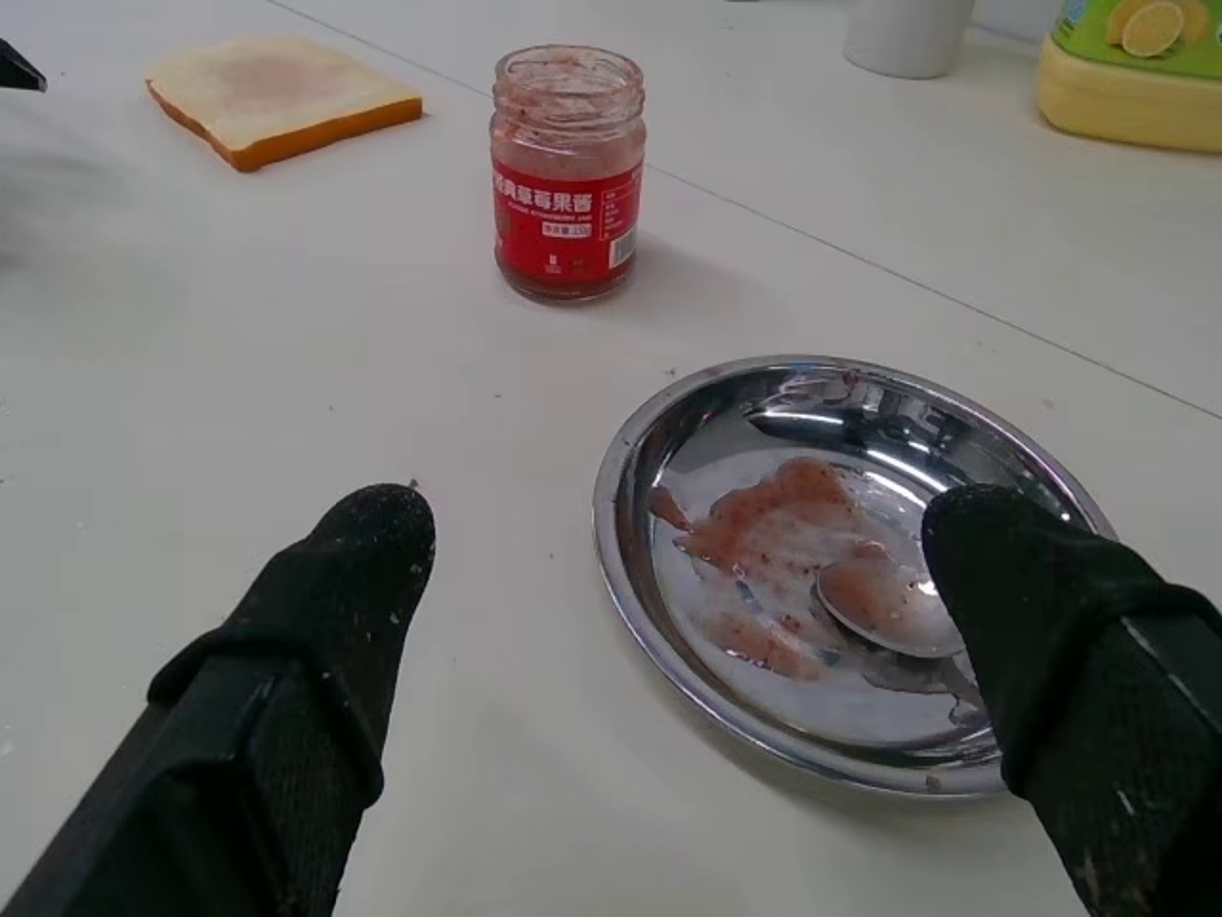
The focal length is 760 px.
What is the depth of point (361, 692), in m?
0.075
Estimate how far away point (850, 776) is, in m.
0.162
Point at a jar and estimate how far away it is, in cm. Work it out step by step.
Pixel: (566, 123)
Edges: (568, 46), (568, 298)
Size in pixels = 298 - 46 = 252 px
Actual size ≈ 9.3 cm
Depth = focal length · actual size / size in pixels = 760 · 9.3 / 252 = 28.0 cm
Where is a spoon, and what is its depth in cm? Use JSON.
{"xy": [884, 600], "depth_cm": 21.3}
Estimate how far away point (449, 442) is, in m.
0.248
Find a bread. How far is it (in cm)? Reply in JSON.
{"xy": [264, 96], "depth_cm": 40.8}
